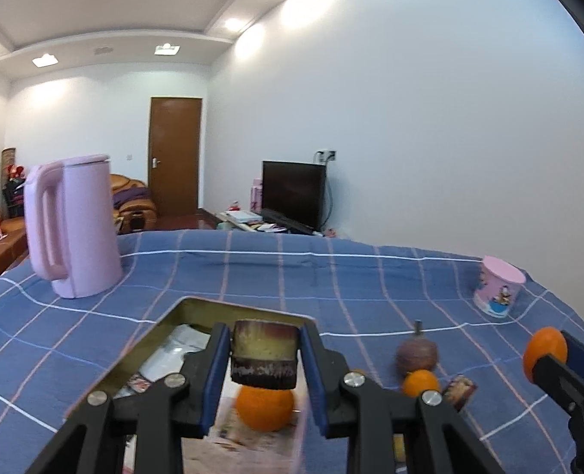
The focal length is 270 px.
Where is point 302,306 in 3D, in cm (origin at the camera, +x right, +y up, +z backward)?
(1.6, -9.8, -36.1)

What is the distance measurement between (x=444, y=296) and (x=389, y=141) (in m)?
1.157

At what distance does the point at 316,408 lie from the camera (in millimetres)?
70

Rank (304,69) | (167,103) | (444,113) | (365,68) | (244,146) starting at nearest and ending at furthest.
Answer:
(444,113) < (365,68) < (304,69) < (244,146) < (167,103)

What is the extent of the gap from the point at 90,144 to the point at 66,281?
4.069 meters

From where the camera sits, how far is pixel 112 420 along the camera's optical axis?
0.050 meters

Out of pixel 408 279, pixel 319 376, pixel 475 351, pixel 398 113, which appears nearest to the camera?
pixel 319 376

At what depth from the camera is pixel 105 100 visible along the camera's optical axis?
2906 mm

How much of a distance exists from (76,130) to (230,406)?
14.604ft

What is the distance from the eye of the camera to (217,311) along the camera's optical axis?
0.270m

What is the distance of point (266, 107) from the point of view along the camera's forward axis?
2.380m

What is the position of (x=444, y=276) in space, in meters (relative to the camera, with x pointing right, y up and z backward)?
(0.302, -0.069, -0.451)

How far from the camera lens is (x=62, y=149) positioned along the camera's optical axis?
2665 mm

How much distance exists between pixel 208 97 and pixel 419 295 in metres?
4.452

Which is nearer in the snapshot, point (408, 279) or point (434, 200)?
point (408, 279)

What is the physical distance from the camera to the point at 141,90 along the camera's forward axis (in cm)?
320.8

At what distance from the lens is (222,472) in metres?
0.120

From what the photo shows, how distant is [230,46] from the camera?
3.033 metres

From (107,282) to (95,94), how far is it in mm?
4315

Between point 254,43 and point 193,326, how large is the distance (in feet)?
10.695

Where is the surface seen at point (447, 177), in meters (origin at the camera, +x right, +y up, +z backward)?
(0.759, 0.302, -1.097)

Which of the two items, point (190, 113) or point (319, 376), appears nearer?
point (319, 376)

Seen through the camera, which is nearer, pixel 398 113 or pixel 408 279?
pixel 408 279
